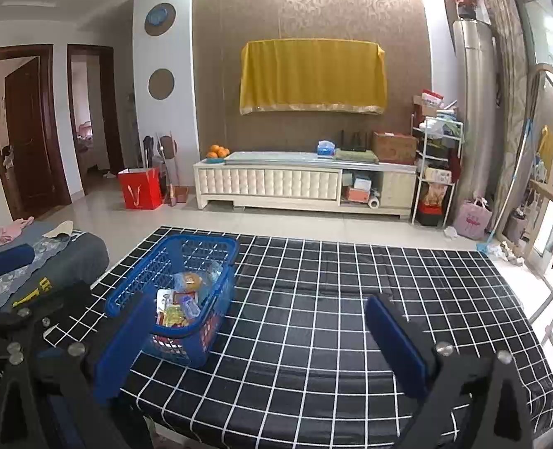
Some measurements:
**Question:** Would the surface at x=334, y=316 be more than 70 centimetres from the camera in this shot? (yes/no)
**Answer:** No

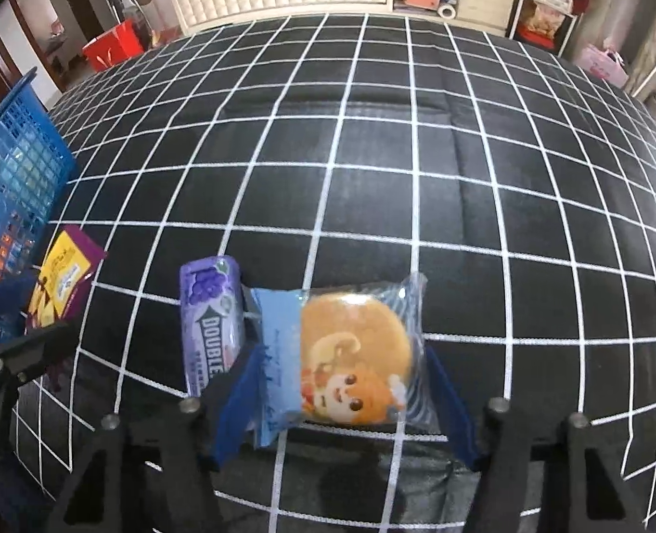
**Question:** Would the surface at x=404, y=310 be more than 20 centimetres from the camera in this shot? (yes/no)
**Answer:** No

